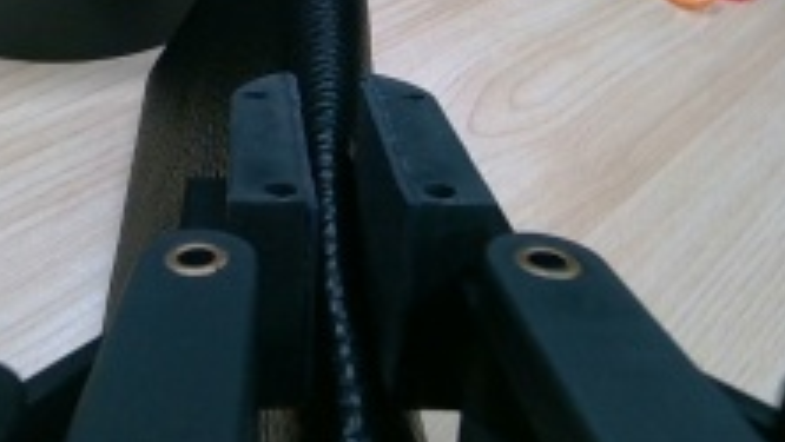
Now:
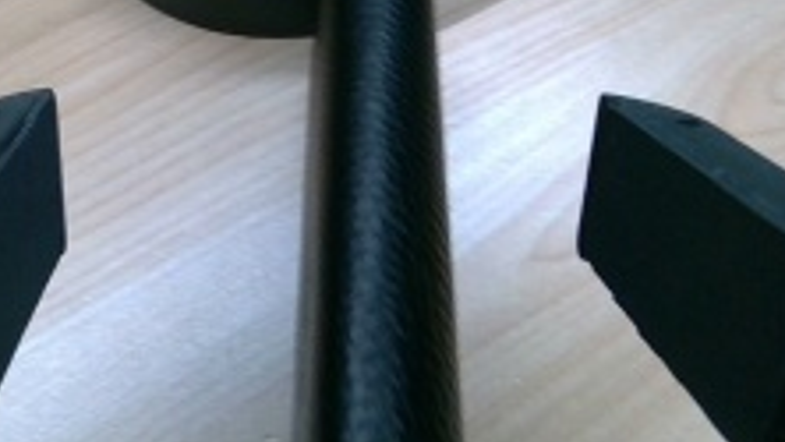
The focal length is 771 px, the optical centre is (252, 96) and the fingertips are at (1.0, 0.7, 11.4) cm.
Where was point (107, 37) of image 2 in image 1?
out of view
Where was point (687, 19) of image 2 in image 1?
[442, 42]
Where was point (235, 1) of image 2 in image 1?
[19, 25]
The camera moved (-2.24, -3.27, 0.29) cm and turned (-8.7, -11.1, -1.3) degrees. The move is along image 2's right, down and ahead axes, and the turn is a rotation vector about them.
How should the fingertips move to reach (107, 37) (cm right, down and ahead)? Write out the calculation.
In image 1: out of view, so can't triangulate
Depth ~ 26.6 cm
Right of the camera = (x - centre x) * depth / focal length = (107 - 252) * 26.6 / 771 = -5.0 cm
Down from the camera = (y - centre y) * depth / focal length = (37 - 96) * 26.6 / 771 = -2.0 cm
From the fingertips = (right, down, depth) - fingertips = (-5.0, -2.0, 26.6) - (1.0, 0.7, 11.4) = (-6.0, -2.7, 15.2) cm
Between the fingers? no
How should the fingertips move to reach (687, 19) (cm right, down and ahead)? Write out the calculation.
In image 1: (442, 42)
Lens distortion: small
Without the rotation = (442, 42) rotated by (8.7, 11.1, 1.3) degrees = (620, -80)
Disparity in y = -80 - 19 = -99 px
Pixels from centre = -80 - 96 = -176 px
Depth = (focal length * move down - pixels from centre * move ahead) / disparity = (771 * (-3.27) - (-176) * 0.29) / (-99) = (-2521.17 - (-51.04)) / (-99) = -2470.13 / (-99) = 25.0 cm
Right of the camera ~ 14.3 cm
Down from the camera ~ -2.5 cm
From the fingertips = (right, down, depth) - fingertips = (14.3, -2.5, 25.0) - (1.0, 0.7, 11.4) = (13.3, -3.2, 13.6) cm
Between the fingers? no
